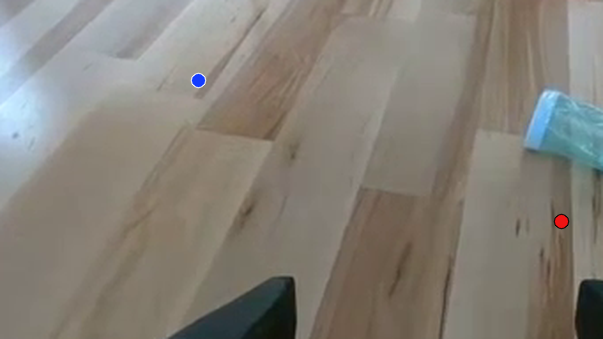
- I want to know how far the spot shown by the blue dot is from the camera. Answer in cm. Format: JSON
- {"value_cm": 30.1}
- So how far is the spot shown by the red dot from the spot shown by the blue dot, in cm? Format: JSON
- {"value_cm": 18.7}
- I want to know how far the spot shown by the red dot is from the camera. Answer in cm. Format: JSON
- {"value_cm": 21.6}
